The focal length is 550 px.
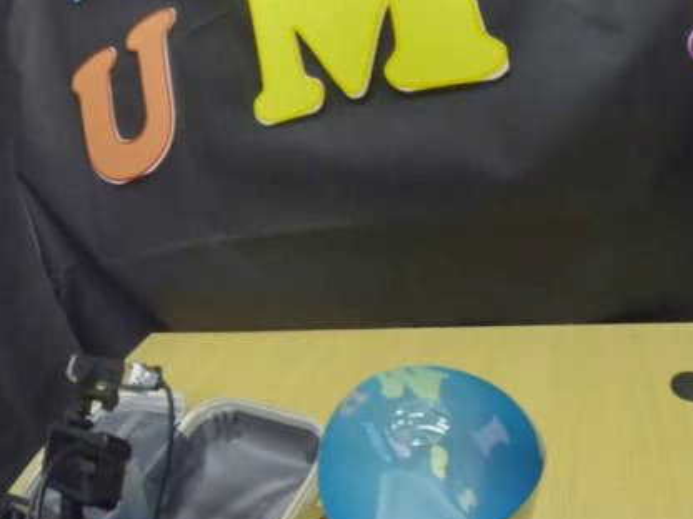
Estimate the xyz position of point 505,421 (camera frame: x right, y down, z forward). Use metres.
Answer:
(0.025, 0.028, 0.080)

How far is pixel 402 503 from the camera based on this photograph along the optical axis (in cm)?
7.0

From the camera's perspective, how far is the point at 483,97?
2.154 ft

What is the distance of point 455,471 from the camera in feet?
0.24

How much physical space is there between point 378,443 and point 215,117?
2.654 ft

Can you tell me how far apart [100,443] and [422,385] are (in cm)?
35.7

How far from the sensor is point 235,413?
61.4 centimetres

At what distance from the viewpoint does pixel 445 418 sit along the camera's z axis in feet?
0.26

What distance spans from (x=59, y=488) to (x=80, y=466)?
2.6cm

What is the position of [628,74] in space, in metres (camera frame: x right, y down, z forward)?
(0.324, -0.279, 0.578)

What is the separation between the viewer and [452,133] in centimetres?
69.1

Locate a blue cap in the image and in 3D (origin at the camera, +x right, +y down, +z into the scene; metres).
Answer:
(430, 481), at (0.012, 0.036, 0.071)

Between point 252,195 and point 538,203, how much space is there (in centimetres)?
41.5

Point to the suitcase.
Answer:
(230, 514)

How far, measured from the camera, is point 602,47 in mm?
576

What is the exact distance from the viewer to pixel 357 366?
76.4cm
